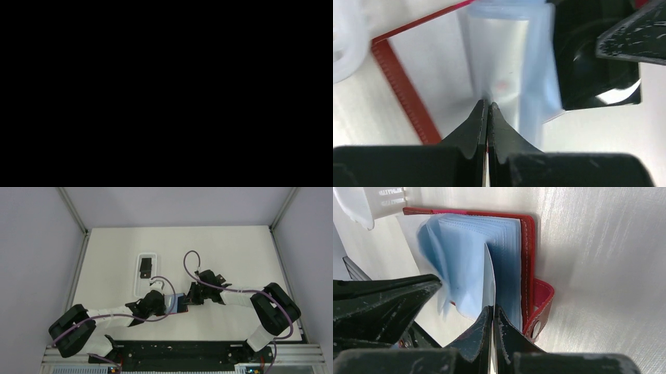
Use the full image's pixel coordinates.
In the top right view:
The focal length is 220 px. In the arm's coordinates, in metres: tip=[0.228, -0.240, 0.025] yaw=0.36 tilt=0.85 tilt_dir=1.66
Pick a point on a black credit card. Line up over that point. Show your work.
Black credit card: pixel (588, 44)
Where the gripper would land: (481, 104)
Error right in the picture ≈ 0.072 m
Error up in the picture ≈ 0.043 m
Picture right, in the arm's axes = (cos(yaw), sin(yaw)) = (cos(0.36), sin(0.36)) = (0.936, 0.352)
Picture up, in the arm's axes = (-sin(yaw), cos(yaw)) = (-0.352, 0.936)
Move = error right × picture right + error up × picture up = 0.072 × (0.936, 0.352) + 0.043 × (-0.352, 0.936) = (0.052, 0.066) m
Goal = tip + move = (0.228, -0.240) + (0.052, 0.066) = (0.280, -0.174) m
Distance to move = √(0.052² + 0.066²) = 0.084 m
Lined up to begin with (within 0.02 m)? 0.084 ≥ 0.02, so no
